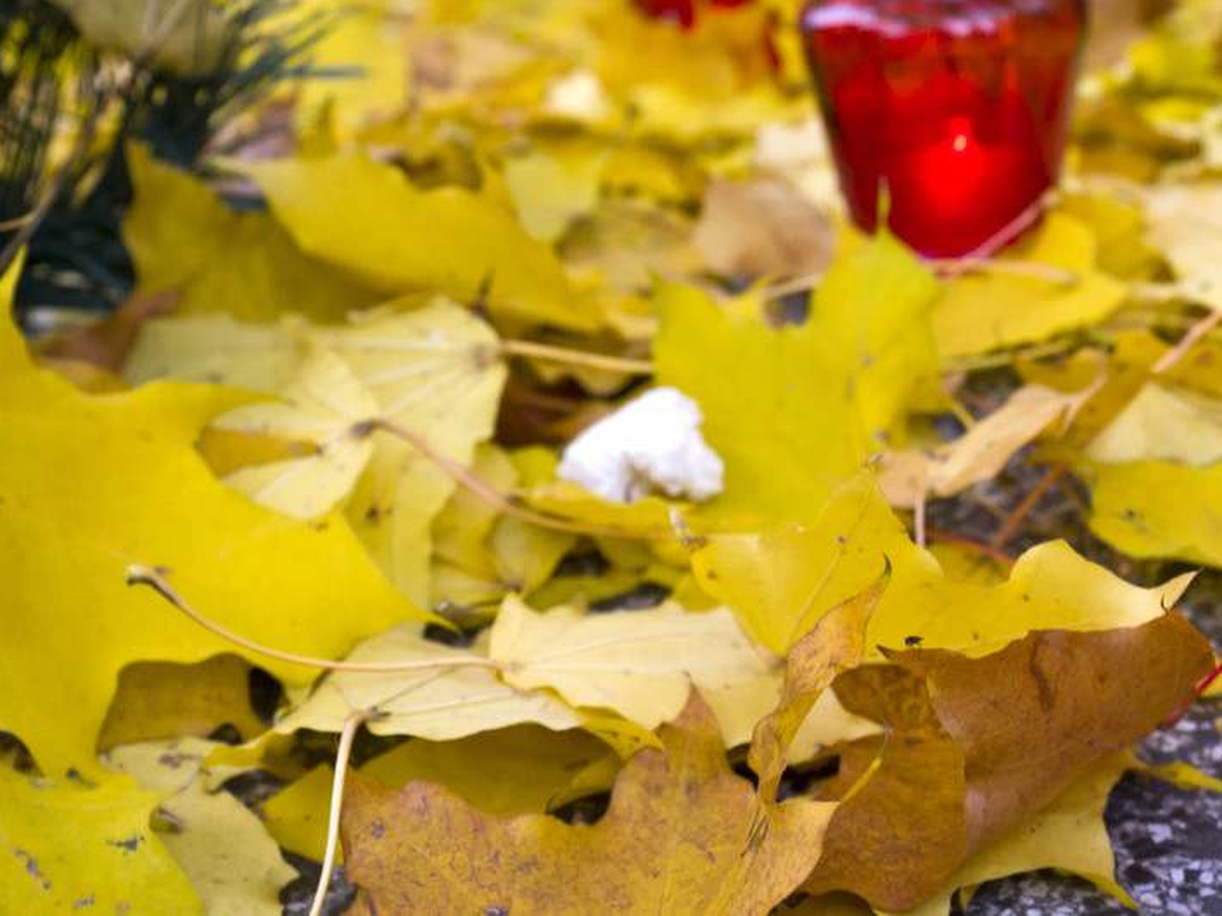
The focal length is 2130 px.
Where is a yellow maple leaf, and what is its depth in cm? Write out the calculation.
Pixel: (915, 588)
Edges: (690, 564), (1176, 602)
Size in pixels = √((1176 − 690)² + (602 − 564)²) = 487 px
Real size ≈ 9.0 cm
Depth = focal length × real size ÷ size in pixels = 2130 × 9.0 ÷ 487 = 39.4 cm
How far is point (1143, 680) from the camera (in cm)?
40.3
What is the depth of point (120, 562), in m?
0.46
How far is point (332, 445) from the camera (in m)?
0.53
